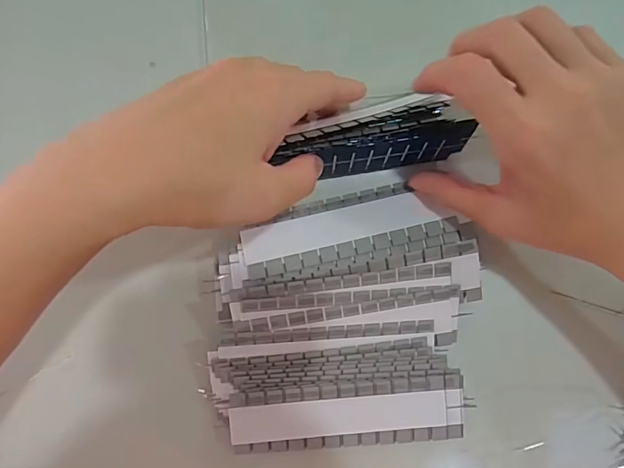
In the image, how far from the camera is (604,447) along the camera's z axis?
273 mm

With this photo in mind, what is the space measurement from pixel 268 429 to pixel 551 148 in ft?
0.692

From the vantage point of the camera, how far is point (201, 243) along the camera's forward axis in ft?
0.962

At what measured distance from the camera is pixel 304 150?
0.808ft

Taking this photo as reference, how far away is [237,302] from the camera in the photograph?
260 mm

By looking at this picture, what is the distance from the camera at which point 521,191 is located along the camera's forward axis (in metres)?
0.214

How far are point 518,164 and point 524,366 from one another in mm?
138

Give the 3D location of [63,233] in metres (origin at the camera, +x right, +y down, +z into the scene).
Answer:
(-0.084, 0.000, 0.163)

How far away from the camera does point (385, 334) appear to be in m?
0.269

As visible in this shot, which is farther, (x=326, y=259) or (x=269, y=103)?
(x=326, y=259)

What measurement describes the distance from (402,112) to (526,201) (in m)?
0.085

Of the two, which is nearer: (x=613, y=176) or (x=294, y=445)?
(x=613, y=176)

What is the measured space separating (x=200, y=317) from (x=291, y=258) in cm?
7.0

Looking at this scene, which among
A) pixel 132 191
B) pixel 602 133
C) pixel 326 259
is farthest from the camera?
pixel 326 259

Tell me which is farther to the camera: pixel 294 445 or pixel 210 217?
pixel 294 445

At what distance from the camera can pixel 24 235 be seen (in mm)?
161

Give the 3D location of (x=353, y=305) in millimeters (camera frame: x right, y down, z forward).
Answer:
(24, 41, 264)

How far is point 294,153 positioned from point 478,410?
18.5cm

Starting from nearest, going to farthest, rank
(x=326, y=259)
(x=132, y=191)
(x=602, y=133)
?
1. (x=132, y=191)
2. (x=602, y=133)
3. (x=326, y=259)

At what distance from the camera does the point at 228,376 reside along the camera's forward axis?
0.270 m

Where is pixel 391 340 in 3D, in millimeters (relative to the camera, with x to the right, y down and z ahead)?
(47, 63, 270)

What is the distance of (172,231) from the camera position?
0.959 feet

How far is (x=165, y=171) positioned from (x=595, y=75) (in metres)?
0.183
